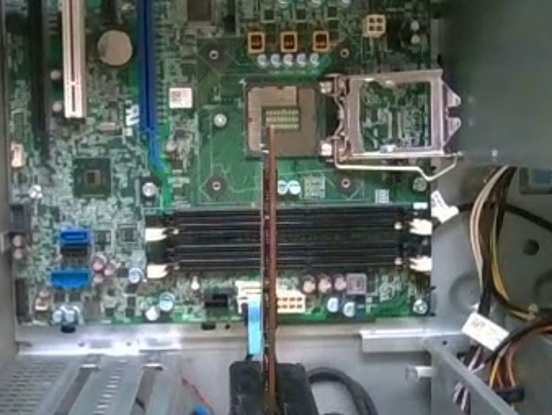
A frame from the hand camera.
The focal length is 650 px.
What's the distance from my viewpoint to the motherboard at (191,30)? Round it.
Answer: The distance between the lens and the motherboard at (191,30) is 37 centimeters.
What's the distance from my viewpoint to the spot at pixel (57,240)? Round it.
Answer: The distance between the lens and the spot at pixel (57,240) is 37 centimeters.
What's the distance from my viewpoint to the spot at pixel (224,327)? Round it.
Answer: The distance between the lens and the spot at pixel (224,327) is 40 centimeters.
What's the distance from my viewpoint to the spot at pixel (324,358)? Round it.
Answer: The distance between the lens and the spot at pixel (324,358) is 41 centimeters.
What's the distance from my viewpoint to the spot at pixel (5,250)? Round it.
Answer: The distance between the lens and the spot at pixel (5,250) is 36 centimeters.
